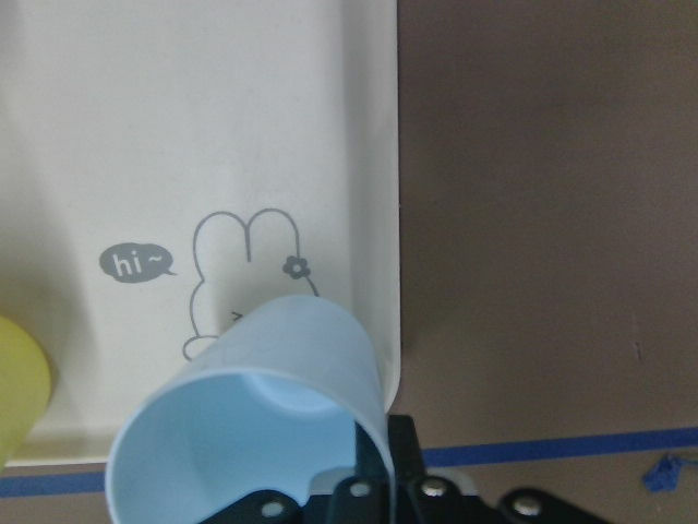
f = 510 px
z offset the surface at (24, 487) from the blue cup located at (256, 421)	0.03 m
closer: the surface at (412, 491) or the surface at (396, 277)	the surface at (412, 491)
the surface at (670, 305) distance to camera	0.22 m
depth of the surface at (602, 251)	0.21 m
